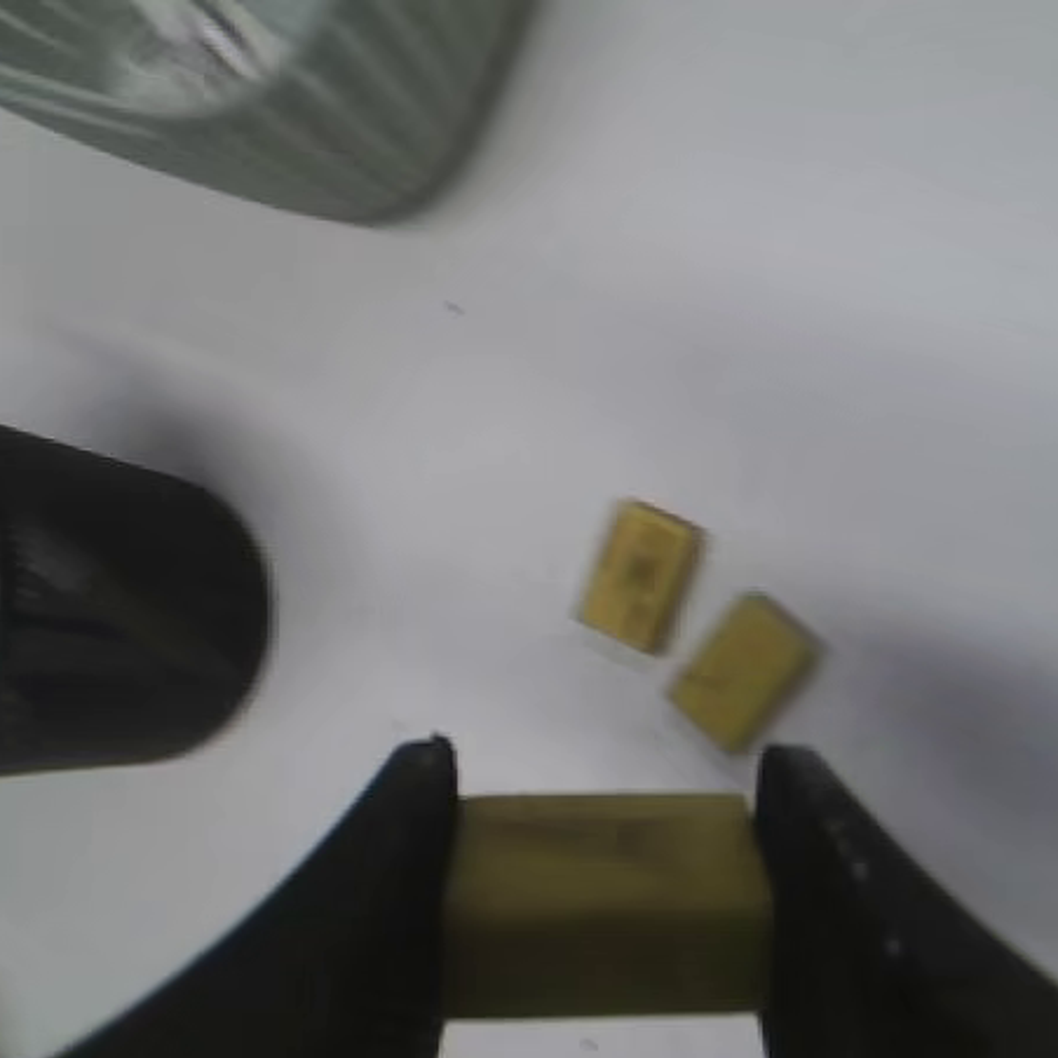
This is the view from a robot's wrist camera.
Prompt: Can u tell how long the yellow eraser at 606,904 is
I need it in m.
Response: ~0.028m

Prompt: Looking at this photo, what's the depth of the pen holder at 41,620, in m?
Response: ~0.229m

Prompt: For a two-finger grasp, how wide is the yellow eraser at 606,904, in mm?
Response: ~20mm

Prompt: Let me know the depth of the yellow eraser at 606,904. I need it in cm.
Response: ~10.1cm

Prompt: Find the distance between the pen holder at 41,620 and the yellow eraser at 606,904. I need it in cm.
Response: ~16.9cm

